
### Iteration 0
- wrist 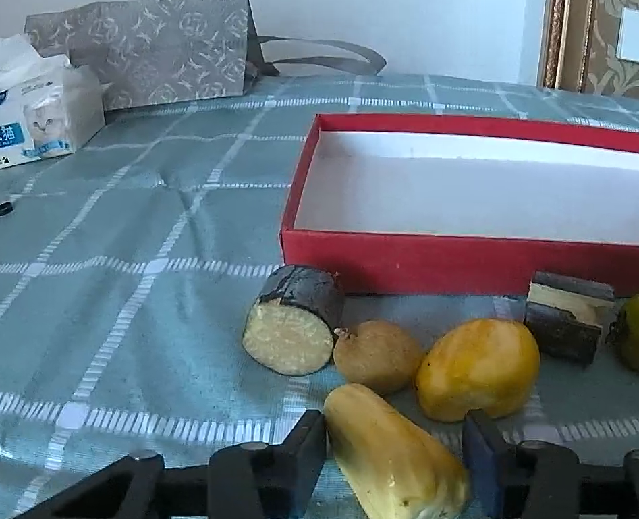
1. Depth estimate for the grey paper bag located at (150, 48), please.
20.7 inches
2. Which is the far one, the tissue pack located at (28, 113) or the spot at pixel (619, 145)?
the tissue pack located at (28, 113)
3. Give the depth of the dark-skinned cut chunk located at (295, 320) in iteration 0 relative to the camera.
7.3 inches
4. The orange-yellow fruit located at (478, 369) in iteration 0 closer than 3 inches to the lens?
nope

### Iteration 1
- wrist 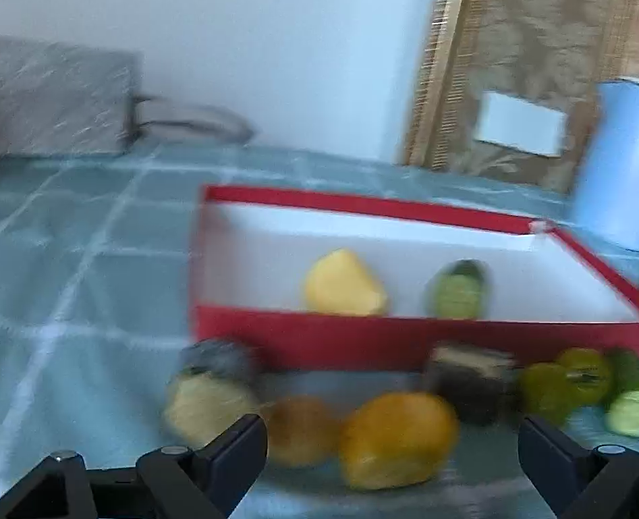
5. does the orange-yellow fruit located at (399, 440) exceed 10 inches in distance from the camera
nope
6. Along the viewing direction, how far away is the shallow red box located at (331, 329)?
9.1 inches

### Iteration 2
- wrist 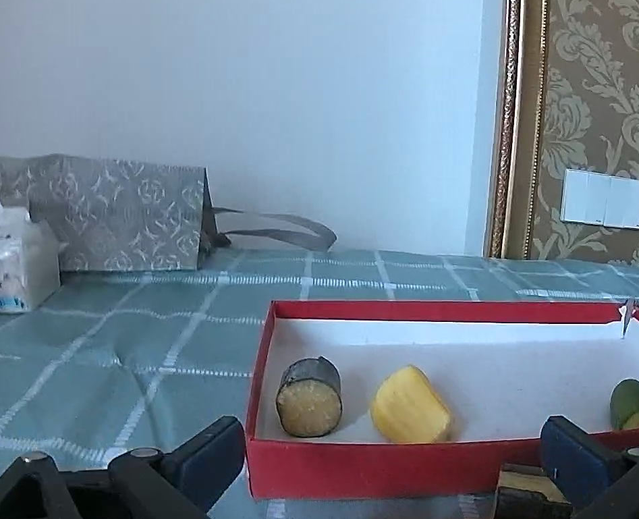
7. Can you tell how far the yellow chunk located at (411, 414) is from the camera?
10.0 inches
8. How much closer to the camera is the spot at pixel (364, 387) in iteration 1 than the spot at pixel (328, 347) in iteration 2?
5.7 inches
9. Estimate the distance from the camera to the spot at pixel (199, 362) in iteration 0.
8.0 inches

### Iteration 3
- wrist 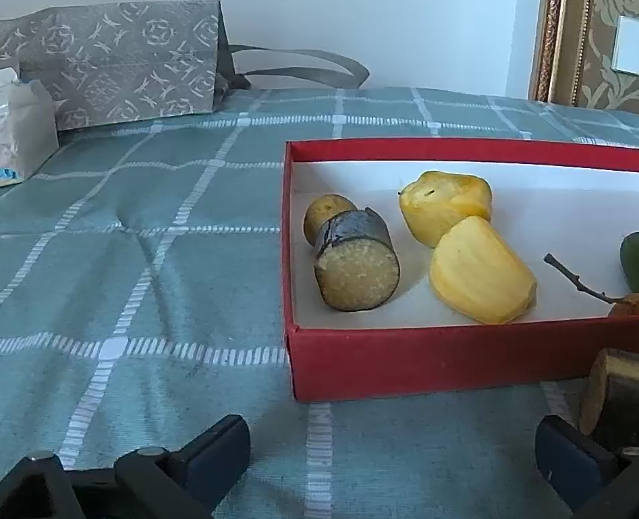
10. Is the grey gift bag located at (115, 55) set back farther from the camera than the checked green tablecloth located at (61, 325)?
yep

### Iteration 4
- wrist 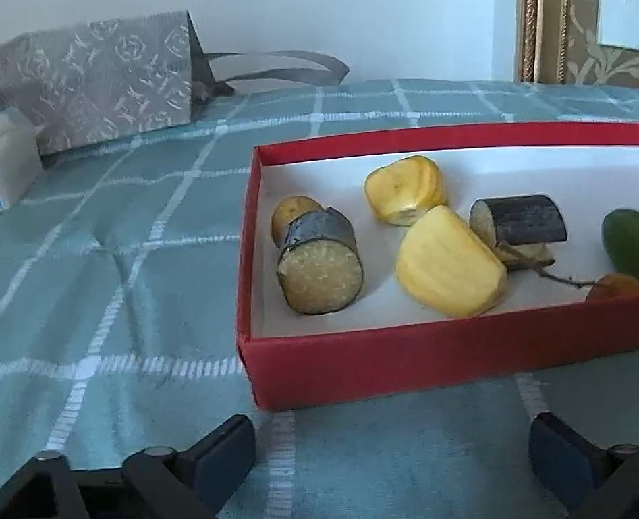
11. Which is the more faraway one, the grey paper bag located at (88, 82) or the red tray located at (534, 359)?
the grey paper bag
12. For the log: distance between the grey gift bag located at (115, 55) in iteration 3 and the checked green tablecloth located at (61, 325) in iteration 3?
13.8 inches
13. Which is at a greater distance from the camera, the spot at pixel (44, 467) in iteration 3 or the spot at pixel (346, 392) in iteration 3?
the spot at pixel (346, 392) in iteration 3
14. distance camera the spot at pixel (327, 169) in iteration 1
25.0 inches
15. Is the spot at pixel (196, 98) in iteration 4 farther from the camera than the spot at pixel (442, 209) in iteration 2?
nope
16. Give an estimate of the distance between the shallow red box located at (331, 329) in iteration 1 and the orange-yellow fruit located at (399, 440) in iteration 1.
2.7 inches
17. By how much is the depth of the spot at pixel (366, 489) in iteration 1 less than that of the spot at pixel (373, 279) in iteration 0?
2.2 inches
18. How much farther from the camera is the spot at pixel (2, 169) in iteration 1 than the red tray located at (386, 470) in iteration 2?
10.0 inches
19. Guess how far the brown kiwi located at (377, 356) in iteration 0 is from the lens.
6.9 inches
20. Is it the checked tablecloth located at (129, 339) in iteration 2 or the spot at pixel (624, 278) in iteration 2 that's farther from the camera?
the spot at pixel (624, 278) in iteration 2
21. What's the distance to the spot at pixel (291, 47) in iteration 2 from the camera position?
31.7 inches
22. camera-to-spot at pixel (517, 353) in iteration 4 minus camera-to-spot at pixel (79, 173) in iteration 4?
-10.4 inches
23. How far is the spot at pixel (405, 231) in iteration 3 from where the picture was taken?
11.0 inches
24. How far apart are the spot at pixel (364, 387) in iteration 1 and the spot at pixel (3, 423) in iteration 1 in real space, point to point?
6.6 inches
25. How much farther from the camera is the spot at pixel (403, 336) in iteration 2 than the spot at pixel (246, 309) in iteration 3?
6.5 inches
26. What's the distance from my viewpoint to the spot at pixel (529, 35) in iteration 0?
28.6 inches
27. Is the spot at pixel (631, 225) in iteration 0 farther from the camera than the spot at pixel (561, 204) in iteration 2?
nope
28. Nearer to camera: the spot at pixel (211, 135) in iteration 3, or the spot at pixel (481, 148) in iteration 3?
the spot at pixel (481, 148) in iteration 3
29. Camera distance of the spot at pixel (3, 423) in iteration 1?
6.7 inches
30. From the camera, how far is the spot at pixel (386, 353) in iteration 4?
6.3 inches
